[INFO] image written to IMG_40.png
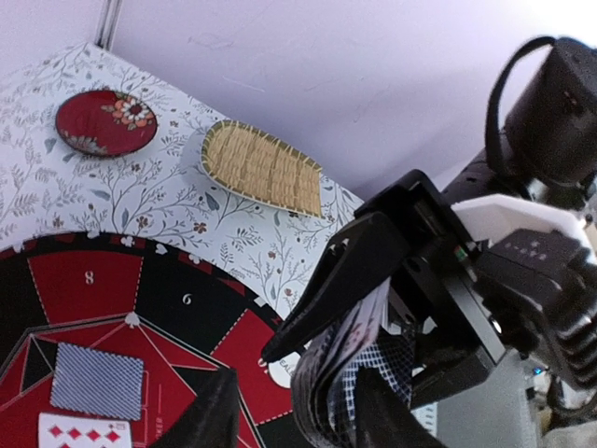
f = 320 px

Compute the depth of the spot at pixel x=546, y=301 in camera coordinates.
0.051 m
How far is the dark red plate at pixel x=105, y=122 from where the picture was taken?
0.402 m
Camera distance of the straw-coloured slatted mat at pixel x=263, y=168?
0.520 m
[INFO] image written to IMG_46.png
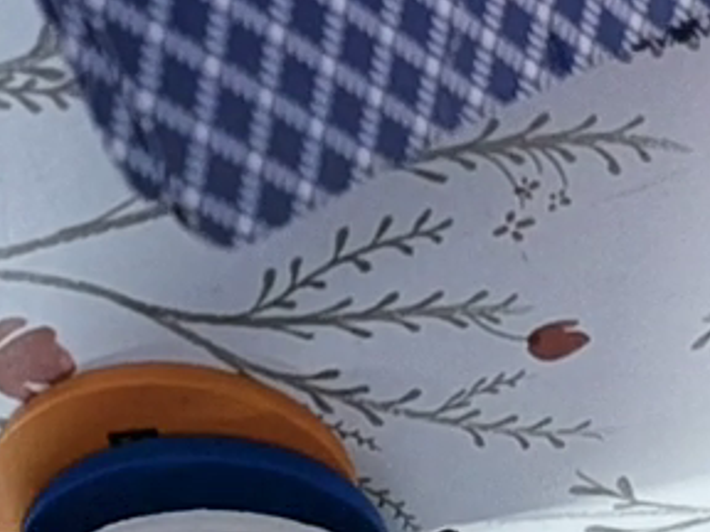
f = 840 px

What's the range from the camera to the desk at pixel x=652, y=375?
0.103 m
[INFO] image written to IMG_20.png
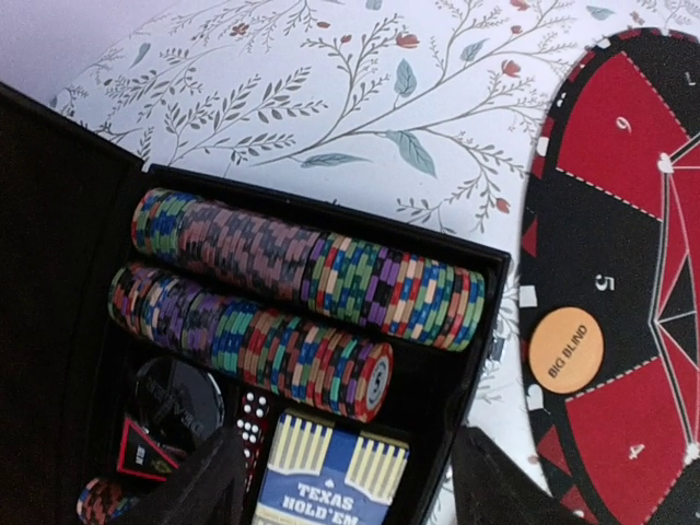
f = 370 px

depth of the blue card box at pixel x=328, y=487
0.160 m
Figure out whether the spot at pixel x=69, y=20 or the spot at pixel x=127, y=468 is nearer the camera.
The spot at pixel x=127, y=468
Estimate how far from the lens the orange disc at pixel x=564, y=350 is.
0.181 m
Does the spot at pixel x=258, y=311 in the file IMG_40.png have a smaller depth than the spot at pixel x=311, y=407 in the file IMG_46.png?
No
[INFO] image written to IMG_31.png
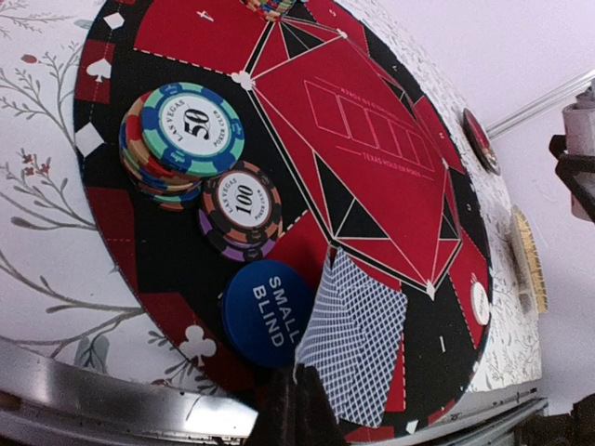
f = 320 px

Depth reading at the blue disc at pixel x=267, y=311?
0.130 m
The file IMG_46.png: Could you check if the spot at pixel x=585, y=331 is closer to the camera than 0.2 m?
Yes
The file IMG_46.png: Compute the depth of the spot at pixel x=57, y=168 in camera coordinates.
0.080 m
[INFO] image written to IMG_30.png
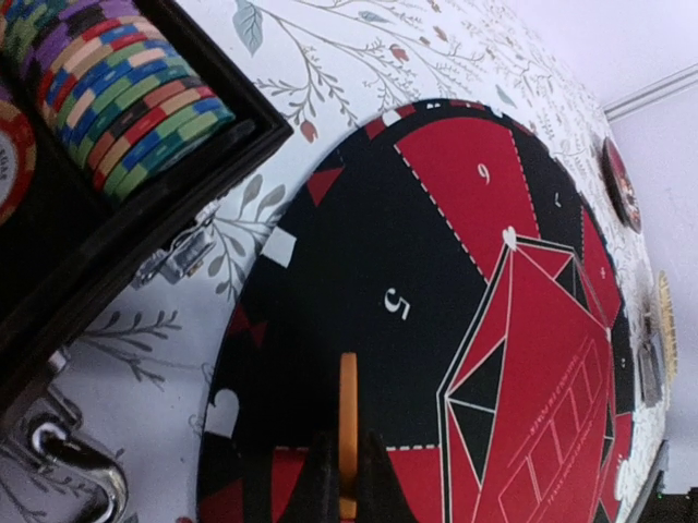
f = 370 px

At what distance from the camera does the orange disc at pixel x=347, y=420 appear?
0.084 m
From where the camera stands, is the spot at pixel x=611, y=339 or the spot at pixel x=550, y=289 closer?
The spot at pixel x=550, y=289
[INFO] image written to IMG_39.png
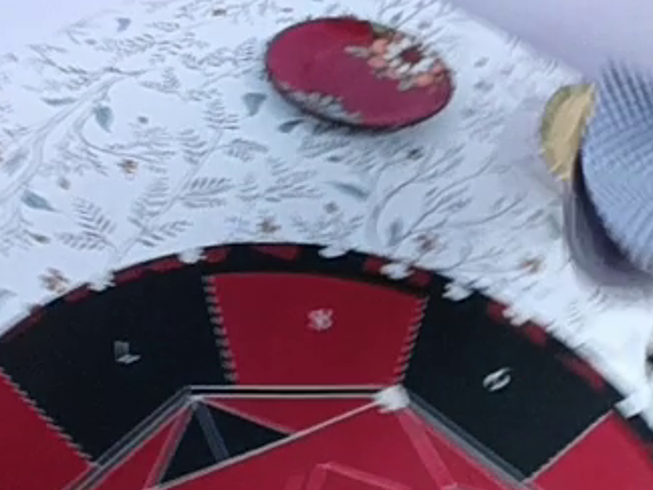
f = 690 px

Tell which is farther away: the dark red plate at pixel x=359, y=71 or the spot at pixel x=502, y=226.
The dark red plate at pixel x=359, y=71
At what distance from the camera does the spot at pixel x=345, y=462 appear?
0.347 m
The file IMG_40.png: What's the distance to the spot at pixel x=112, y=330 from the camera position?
0.264 m
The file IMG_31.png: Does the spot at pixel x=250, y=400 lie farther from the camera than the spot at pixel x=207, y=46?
No
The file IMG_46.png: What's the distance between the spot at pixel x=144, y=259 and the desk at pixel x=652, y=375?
0.064 m
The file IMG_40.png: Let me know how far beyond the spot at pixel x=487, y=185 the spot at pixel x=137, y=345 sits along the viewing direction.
0.123 m
